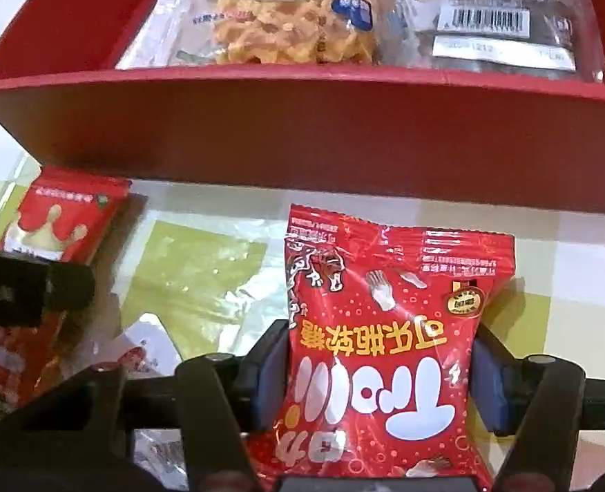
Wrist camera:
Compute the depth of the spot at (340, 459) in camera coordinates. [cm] 12.5 centimeters
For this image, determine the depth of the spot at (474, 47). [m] 0.185 meters
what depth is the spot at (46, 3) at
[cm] 21.9 centimeters
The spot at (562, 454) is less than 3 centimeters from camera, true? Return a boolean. false
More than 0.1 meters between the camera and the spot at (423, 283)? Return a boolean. true
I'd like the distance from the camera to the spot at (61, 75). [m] 0.172 meters
